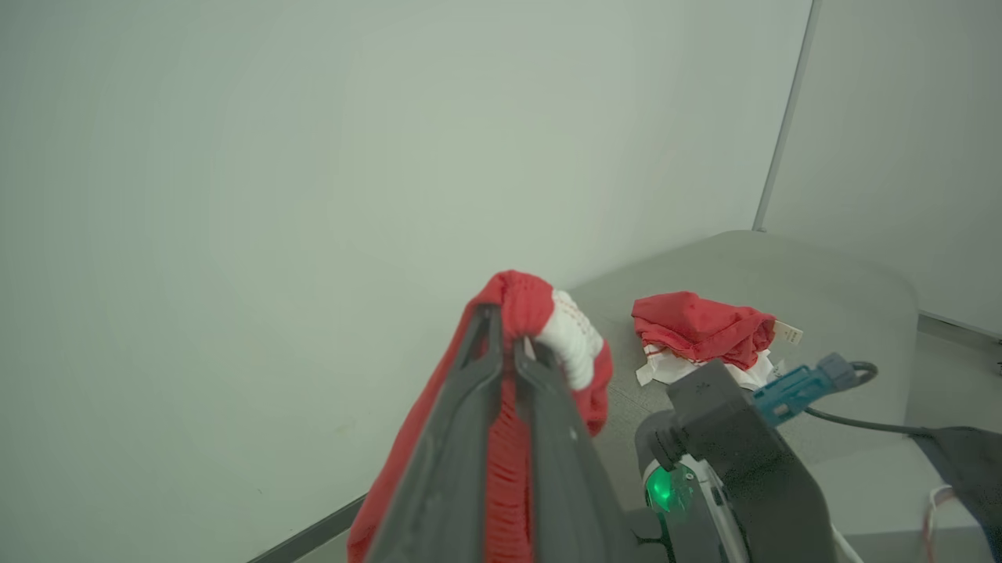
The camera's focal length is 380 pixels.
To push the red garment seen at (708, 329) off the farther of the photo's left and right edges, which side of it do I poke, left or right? Right
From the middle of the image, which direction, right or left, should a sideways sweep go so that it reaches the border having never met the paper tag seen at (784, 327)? Left
